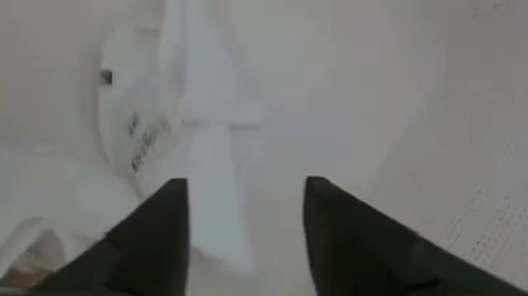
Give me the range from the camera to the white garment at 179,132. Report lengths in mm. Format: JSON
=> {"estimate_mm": 266}
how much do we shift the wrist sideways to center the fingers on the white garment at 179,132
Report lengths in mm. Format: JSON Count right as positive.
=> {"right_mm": -24}
